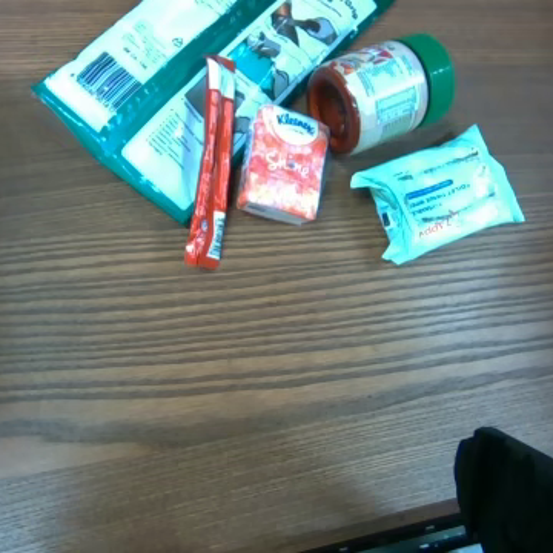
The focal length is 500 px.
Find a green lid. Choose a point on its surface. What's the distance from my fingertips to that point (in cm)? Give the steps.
Where the fingertips would meet: pixel (223, 454), depth ≈ 9.5 cm
Green lid: pixel (427, 46), depth ≈ 34.0 cm
Forward = object depth − fingertip depth = 34.0 − 9.5 = 24.5 cm
Right of the fingertips ≈ 13.8 cm
Down from the fingertips ≈ -19.2 cm
Distance = √(forward² + right² + down²) = √(24.5² + 13.8² + (-19.2)²) = 34.0 cm
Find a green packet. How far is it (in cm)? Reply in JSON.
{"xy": [123, 94], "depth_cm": 34.5}
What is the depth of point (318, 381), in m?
0.358
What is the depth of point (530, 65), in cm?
43.3
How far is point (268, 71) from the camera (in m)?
0.372
